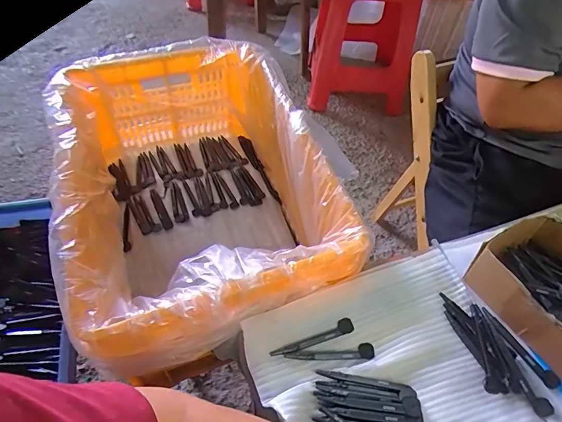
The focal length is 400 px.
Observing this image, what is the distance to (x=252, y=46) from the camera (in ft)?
2.18

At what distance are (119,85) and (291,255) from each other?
1.338 ft

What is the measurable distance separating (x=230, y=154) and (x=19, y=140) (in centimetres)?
78.0

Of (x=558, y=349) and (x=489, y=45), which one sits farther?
(x=489, y=45)

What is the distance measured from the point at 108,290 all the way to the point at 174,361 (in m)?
0.11

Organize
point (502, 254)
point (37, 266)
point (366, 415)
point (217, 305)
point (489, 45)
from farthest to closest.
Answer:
point (37, 266), point (489, 45), point (502, 254), point (217, 305), point (366, 415)

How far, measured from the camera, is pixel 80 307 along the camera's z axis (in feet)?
1.33

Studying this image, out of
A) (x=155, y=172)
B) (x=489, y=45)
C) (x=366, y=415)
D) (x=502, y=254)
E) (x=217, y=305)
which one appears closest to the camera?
(x=366, y=415)

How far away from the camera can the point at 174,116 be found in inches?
29.79

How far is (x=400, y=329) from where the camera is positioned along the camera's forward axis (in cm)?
44.8

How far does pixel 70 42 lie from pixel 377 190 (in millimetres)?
1088

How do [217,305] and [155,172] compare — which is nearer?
[217,305]

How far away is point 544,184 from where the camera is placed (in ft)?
2.45

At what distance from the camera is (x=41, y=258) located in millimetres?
663

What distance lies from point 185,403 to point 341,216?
30.5 centimetres

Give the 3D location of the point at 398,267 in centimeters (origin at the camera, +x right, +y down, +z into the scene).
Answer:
(14.6, 7.0, 49.1)

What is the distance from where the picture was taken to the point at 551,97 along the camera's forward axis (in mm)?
570

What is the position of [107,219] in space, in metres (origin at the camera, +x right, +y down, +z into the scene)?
(-0.251, 0.013, 0.572)

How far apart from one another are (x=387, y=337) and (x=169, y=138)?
569 mm

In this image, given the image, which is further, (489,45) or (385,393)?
(489,45)

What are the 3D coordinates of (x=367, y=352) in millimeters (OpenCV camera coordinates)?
(94, 154, 430)

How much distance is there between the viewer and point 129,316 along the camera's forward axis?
1.328 feet

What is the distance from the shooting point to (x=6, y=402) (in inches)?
7.86
